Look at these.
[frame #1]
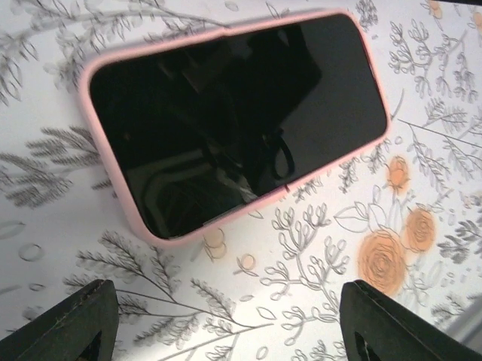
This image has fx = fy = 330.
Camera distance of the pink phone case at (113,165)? 11.6 cm
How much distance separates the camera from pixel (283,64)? 15.7 cm
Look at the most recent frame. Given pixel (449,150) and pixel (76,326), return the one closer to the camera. pixel (76,326)
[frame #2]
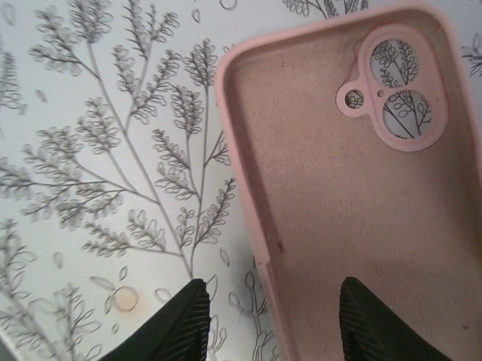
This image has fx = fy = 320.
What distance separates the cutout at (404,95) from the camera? 10.5 cm
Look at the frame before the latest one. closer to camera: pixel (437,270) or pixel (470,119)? pixel (437,270)
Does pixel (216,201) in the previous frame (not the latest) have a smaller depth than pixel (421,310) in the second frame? no
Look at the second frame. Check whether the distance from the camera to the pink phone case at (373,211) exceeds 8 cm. yes
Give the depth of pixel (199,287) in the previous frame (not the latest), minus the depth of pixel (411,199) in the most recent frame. 2.9 cm
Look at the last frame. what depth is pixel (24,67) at 11.9 cm
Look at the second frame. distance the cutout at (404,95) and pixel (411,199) 3.6 cm
